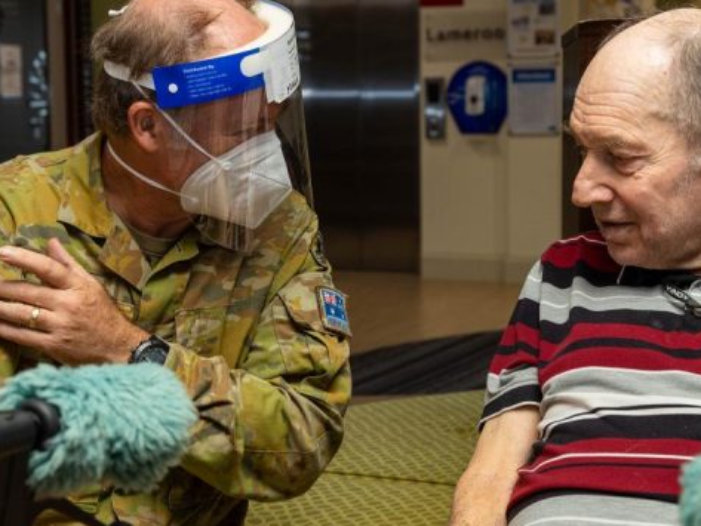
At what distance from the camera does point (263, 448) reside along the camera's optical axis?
164cm

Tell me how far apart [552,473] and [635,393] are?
0.51ft

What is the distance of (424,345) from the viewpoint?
6519 mm

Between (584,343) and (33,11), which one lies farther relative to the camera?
(33,11)

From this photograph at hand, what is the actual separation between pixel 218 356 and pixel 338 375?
181 mm

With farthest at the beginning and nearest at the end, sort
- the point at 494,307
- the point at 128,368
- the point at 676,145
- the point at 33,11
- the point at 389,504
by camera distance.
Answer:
1. the point at 33,11
2. the point at 494,307
3. the point at 389,504
4. the point at 676,145
5. the point at 128,368

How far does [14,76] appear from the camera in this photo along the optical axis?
1037 centimetres

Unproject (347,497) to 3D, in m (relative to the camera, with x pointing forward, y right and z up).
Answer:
(2.71, -0.01, -0.51)

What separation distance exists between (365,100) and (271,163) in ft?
25.4

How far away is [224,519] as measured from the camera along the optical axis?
184cm

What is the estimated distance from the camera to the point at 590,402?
5.49 ft

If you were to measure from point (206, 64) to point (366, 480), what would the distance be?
4.86ft

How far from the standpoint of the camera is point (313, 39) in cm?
939

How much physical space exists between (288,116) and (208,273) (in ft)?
0.84

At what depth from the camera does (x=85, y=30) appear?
417 inches

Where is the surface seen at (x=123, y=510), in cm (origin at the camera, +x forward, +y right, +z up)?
(169, -30, -33)

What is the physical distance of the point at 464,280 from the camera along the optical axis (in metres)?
9.18

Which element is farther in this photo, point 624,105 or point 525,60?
point 525,60

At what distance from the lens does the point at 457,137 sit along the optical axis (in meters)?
9.16

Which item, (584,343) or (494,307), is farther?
(494,307)

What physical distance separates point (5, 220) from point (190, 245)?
26 centimetres

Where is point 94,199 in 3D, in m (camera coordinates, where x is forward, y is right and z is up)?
(1.79, -0.37, 0.09)

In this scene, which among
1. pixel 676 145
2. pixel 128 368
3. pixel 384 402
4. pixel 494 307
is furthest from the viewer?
pixel 494 307
